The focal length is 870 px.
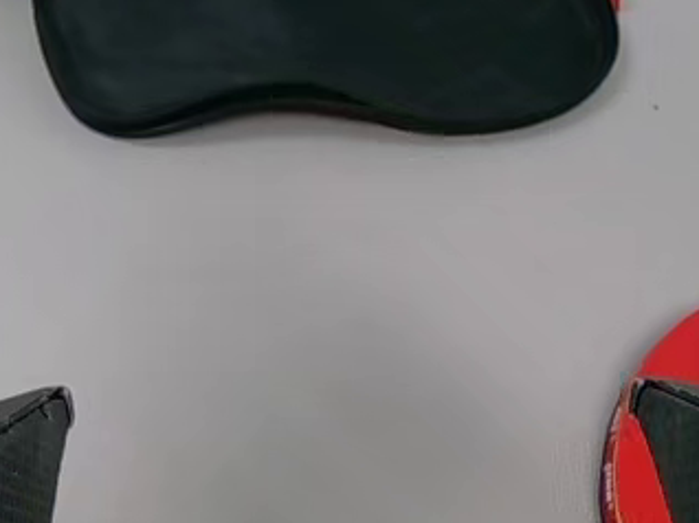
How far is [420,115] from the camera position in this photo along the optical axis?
331 millimetres

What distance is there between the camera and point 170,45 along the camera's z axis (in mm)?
332

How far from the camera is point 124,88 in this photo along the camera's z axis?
316 millimetres

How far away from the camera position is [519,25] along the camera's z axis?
1.212 ft

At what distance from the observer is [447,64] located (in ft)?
1.14

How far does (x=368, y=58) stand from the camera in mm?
343

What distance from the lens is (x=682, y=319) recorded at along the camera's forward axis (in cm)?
29.0

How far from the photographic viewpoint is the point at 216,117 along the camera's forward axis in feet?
1.05
